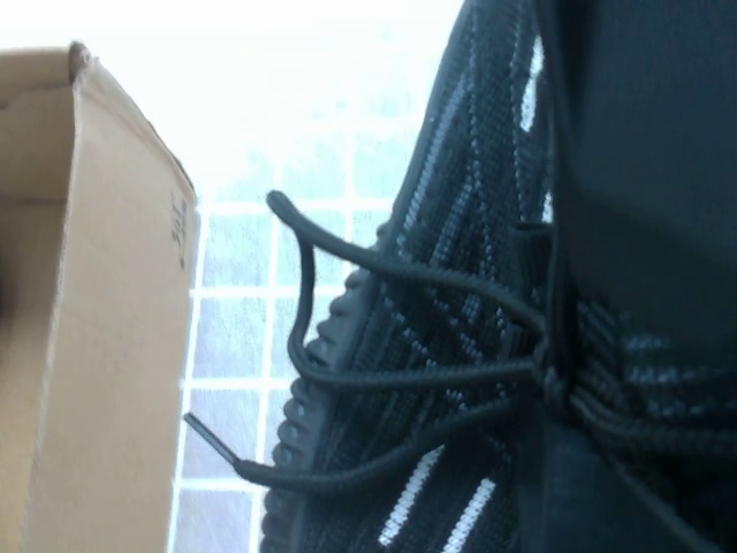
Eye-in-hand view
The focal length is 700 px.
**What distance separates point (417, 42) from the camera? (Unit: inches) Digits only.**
15.6

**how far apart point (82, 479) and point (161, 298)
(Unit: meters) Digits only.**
0.100

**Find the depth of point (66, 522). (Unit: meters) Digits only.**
0.237

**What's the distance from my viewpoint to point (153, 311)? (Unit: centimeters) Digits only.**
31.6

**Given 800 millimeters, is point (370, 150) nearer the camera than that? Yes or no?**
Yes.

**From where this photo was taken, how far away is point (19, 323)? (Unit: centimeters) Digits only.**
36.5

